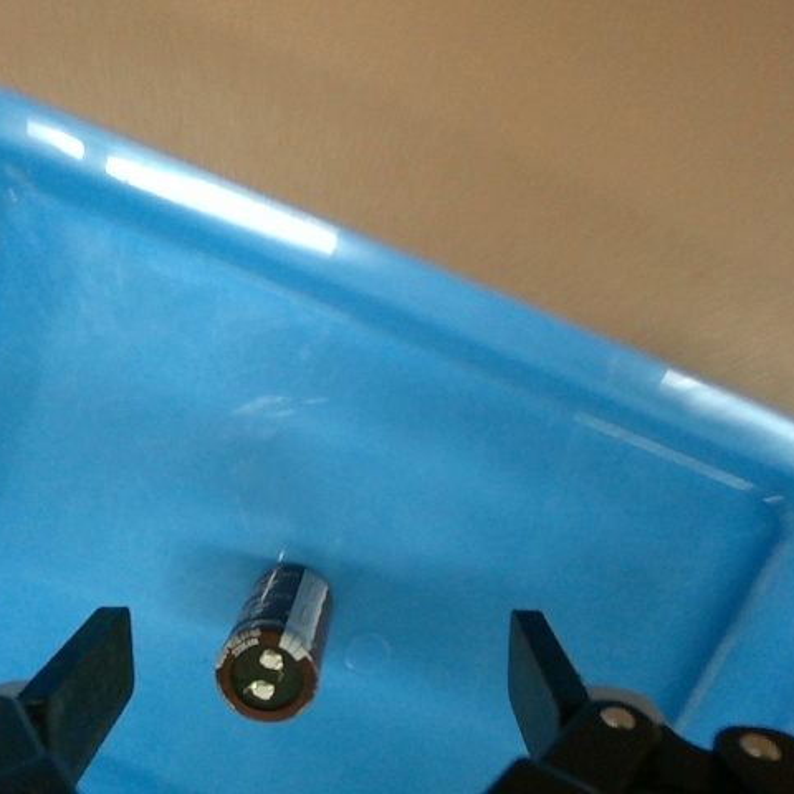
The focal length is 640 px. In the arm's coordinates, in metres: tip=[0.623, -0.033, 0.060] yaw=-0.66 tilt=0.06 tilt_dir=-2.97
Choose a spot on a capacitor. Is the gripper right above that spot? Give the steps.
Capacitor: at (272, 640)
Spot straight below the gripper: (339, 554)
Gap right in the picture ≈ -0.016 m
Gap up in the picture ≈ -0.009 m
Picture right, in the arm's axes = (cos(yaw), sin(yaw)) = (cos(-0.66), sin(-0.66)) = (0.790, -0.613)
Picture up, in the arm's axes = (-sin(yaw), cos(yaw)) = (0.613, 0.790)
Move = gap right × picture right + gap up × picture up = -0.016 × (0.790, -0.613) + (-0.009) × (0.613, 0.790) = (-0.018, 0.003) m
Target = tip + move = (0.623, -0.033) + (-0.018, 0.003) = (0.605, -0.030) m
Distance to move = √((-0.018)² + 0.003²) = 0.018 m
Lined up (within 0.02 m)? 0.018 < 0.02, so yes
